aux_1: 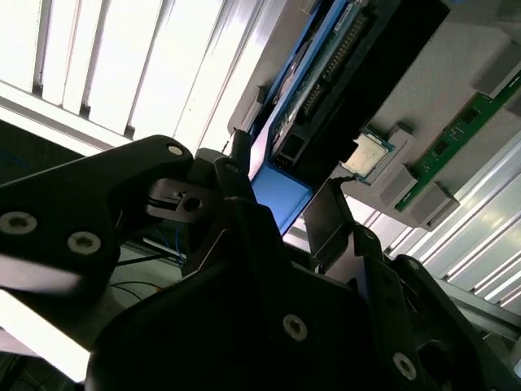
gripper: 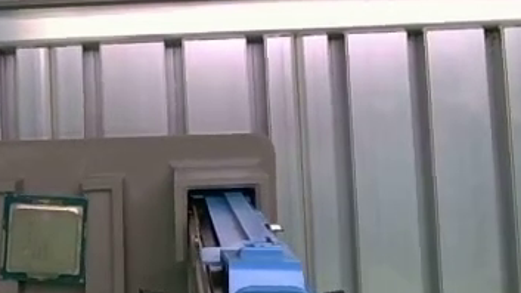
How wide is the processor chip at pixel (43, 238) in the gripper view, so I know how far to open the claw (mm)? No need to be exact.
I'd put it at 36 millimeters.
